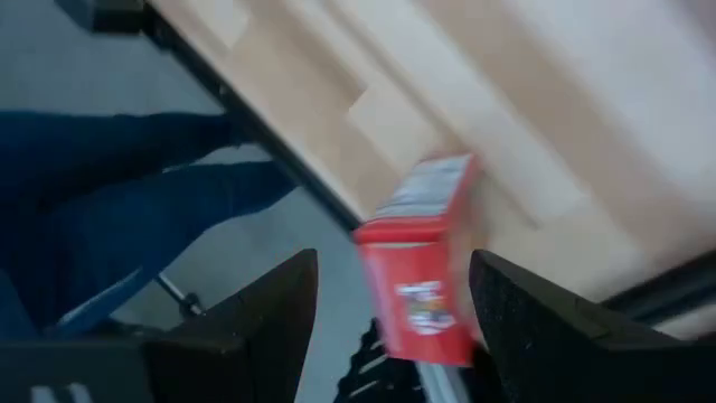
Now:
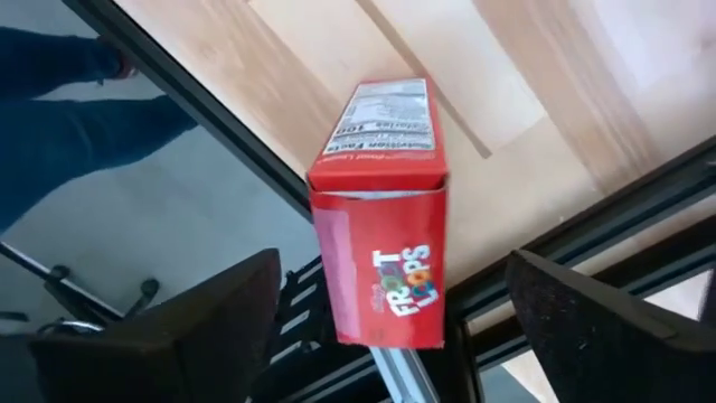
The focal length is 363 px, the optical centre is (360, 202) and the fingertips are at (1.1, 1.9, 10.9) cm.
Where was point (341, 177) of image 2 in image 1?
[377, 234]
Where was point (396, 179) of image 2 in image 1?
[410, 235]
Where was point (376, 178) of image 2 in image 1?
[398, 234]
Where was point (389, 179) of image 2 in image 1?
[406, 235]
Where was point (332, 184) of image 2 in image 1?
[371, 238]
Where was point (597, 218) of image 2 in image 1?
[642, 298]
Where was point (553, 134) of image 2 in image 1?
[600, 215]
